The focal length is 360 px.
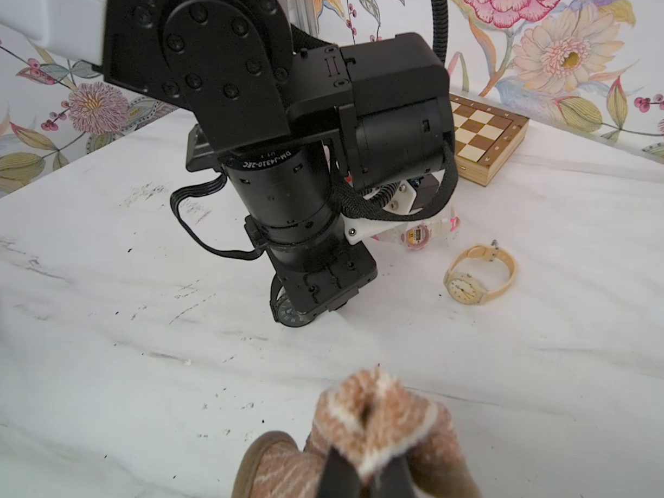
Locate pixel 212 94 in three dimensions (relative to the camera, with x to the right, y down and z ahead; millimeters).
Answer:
(-43, -53, 135)

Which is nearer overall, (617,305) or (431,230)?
(617,305)

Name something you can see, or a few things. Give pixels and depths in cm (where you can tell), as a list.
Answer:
- pink-and-white watch (415, 237): 38.6 cm
- bunched brown striped cloth (383, 417): 8.3 cm
- watch dial (295, 313)
- beige watch (477, 277): 36.0 cm

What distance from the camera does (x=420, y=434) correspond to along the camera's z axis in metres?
0.081

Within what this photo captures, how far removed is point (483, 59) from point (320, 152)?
521mm

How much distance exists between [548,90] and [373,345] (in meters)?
0.463

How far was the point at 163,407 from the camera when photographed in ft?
1.072

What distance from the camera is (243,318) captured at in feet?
1.209

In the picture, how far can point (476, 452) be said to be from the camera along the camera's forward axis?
26.7 cm

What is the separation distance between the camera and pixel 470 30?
0.561 metres

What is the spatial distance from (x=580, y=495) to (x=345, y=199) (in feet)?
0.804

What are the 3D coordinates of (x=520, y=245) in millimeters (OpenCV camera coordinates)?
(203, -4, 375)

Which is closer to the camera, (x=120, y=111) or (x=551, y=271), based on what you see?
(x=551, y=271)

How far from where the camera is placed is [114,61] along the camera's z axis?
12.3 centimetres

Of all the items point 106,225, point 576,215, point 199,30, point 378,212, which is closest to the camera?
point 199,30

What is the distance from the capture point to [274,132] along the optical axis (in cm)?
14.9

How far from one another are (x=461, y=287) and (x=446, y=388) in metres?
0.087

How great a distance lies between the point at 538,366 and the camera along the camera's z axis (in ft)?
0.972
